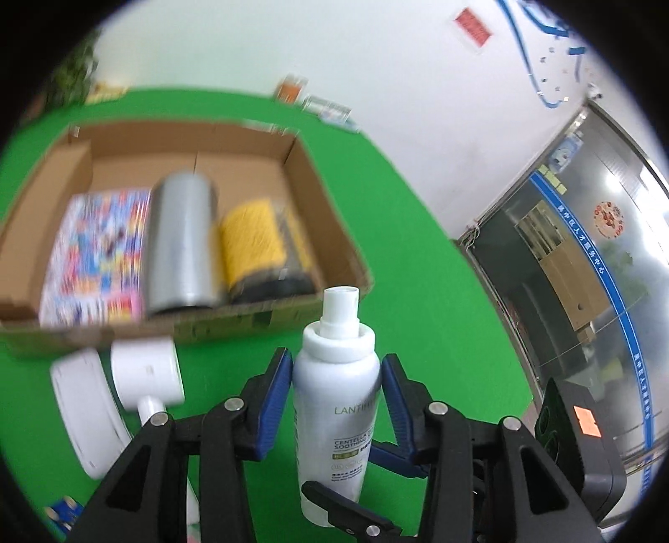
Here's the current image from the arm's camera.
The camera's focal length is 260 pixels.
Question: Depth estimate for point (181, 454), please.
[A] 0.06m
[B] 0.11m
[C] 0.04m
[D] 0.02m
Answer: [A]

Question: Depth estimate for point (169, 352), please.
[A] 0.34m
[B] 0.16m
[C] 0.69m
Answer: [B]

Question: Point (522, 125) is how far from the camera?
[A] 4.42m
[B] 2.25m
[C] 0.59m
[D] 1.15m
Answer: [D]

Question: How far off is point (399, 207) from whoever took this picture?
[A] 0.59m
[B] 0.28m
Answer: [A]

